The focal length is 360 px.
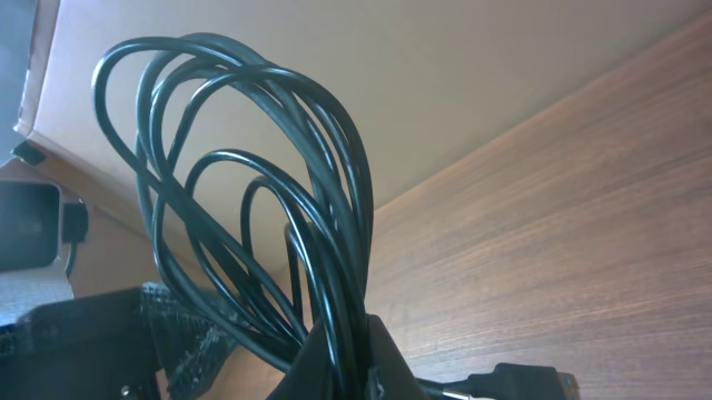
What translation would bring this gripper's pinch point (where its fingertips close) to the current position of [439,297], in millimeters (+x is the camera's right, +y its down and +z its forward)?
(129, 109, 435)

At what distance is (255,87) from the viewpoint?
98 mm

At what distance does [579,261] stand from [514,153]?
24.6 centimetres

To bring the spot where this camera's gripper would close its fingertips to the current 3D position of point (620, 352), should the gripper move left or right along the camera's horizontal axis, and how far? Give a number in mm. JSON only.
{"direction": "right", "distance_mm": 238}

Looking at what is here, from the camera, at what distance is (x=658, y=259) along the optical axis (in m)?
0.338

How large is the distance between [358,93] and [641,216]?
0.473 m

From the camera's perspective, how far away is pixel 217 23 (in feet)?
2.092

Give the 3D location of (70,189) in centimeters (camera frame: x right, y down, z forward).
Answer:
(-74.6, -2.7, 94.7)

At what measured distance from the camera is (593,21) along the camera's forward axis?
0.516 metres

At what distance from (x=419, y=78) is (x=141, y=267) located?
0.860 metres

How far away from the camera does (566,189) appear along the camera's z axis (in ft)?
1.538

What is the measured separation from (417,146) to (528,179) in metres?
0.247

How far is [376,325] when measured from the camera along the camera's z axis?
8.3 cm

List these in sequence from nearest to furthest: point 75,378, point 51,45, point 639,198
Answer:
point 75,378 → point 639,198 → point 51,45

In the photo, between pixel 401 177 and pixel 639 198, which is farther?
pixel 401 177

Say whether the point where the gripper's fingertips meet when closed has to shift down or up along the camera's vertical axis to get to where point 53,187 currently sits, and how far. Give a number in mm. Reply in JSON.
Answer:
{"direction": "up", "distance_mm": 41}

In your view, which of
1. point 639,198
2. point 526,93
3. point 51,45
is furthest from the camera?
point 51,45

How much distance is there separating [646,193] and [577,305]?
14.3 centimetres

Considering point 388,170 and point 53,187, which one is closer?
point 53,187

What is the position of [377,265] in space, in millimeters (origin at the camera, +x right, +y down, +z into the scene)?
(51, 130, 718)

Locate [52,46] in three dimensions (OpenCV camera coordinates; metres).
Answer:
(-0.625, -0.321, 0.745)

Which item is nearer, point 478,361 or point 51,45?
point 478,361

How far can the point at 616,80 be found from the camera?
51.6cm

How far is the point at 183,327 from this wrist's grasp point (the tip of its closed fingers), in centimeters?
12.6

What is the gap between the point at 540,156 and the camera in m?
0.545

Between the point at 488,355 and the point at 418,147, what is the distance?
16.84 inches

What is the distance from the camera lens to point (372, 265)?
28.86 inches
